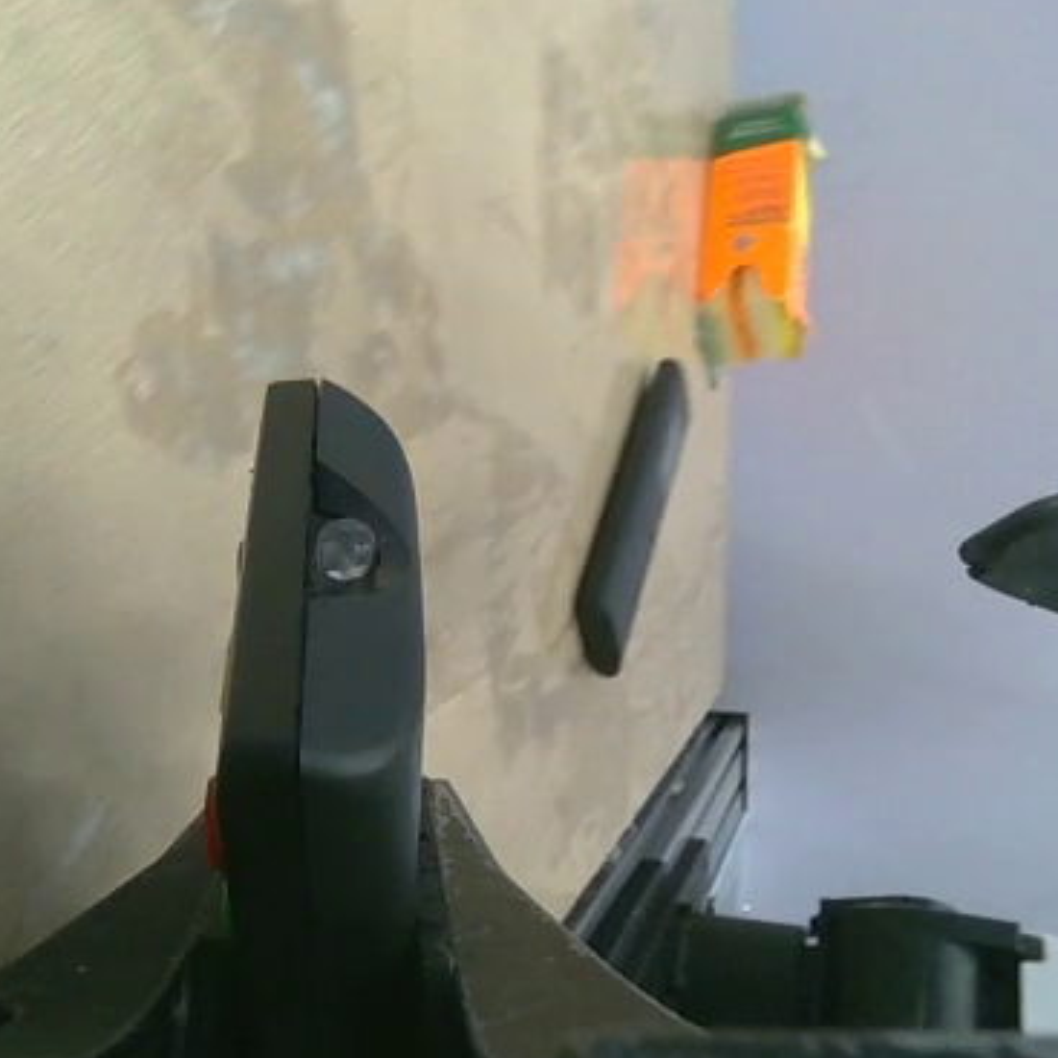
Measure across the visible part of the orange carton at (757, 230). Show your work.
Real size ≈ 13.6 cm
Edges: (749, 358), (766, 102)
Apparent size = √((766 - 749)² + (358 - 102)²) = 257 px
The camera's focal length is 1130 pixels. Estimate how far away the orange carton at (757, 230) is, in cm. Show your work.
Depth = focal length × real size / apparent size = 1130 × 13.6 / 257 = 59.8 cm
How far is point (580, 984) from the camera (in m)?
0.082
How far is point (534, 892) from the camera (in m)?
0.370
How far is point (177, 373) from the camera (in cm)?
17.9
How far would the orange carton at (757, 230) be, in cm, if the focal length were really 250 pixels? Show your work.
Depth = focal length × real size / apparent size = 250 × 13.6 / 257 = 13.2 cm
